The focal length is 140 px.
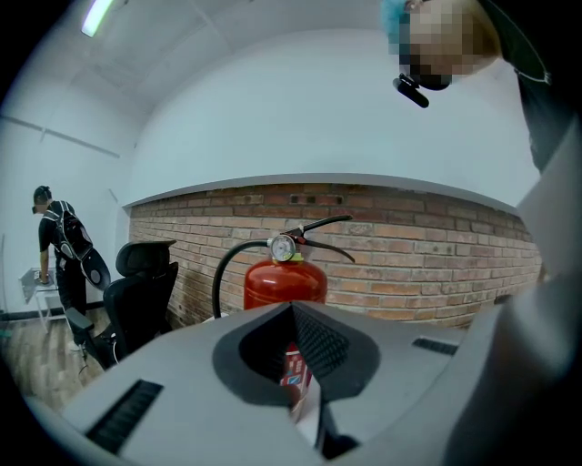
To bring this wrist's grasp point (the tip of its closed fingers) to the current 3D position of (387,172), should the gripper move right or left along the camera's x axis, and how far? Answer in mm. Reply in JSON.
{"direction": "right", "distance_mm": 310}

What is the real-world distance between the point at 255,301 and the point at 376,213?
0.55 metres

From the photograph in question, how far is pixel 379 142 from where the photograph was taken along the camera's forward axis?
378 mm

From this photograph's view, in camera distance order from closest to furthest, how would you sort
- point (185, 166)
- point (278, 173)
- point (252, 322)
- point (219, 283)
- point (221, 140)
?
1. point (252, 322)
2. point (219, 283)
3. point (278, 173)
4. point (221, 140)
5. point (185, 166)

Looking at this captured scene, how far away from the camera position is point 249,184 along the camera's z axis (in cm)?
60.2

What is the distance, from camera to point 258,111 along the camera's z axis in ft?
1.68

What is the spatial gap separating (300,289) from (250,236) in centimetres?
54.0

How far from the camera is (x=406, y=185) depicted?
399 millimetres

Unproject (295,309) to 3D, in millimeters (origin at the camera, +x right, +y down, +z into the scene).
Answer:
(4, 61, 102)

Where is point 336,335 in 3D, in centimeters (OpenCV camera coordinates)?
(2.4, 5.4, 6.2)

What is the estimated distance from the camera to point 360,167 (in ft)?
1.31

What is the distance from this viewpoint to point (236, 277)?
0.67 meters

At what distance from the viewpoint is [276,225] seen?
626mm

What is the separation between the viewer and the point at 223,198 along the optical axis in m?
0.72

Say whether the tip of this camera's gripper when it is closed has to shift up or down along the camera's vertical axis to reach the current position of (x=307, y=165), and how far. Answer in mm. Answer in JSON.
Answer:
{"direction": "up", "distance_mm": 293}

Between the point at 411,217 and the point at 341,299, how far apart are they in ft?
1.51

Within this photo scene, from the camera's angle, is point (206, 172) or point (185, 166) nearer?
point (206, 172)

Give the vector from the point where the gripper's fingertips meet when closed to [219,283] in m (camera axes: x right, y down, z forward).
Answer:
(-0.137, 0.037, 0.118)

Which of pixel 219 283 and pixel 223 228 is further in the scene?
pixel 223 228

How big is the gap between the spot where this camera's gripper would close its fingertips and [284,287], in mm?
58

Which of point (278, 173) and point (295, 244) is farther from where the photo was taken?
point (278, 173)

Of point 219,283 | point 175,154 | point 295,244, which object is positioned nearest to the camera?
point 295,244

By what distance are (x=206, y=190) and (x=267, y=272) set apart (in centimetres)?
83.3

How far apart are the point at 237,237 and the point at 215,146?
48.1cm

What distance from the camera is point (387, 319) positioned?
46.1 centimetres

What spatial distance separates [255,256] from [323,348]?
607 millimetres

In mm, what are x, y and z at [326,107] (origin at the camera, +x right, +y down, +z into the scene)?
(145, -505, 426)
